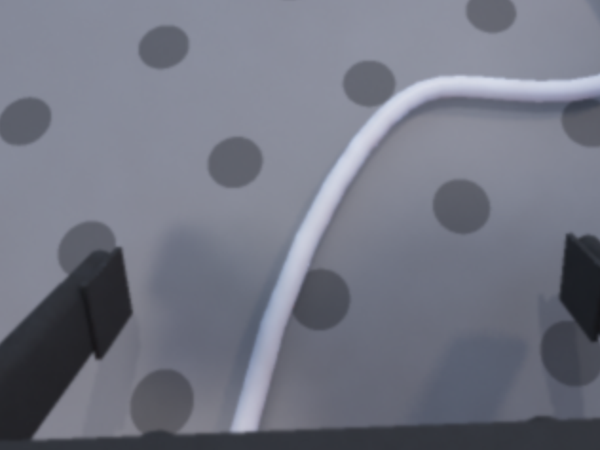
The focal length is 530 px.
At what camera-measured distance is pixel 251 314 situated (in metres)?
0.139

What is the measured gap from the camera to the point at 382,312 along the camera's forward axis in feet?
0.443

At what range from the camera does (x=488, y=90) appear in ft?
0.462

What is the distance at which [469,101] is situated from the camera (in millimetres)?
146

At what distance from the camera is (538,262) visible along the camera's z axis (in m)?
0.133
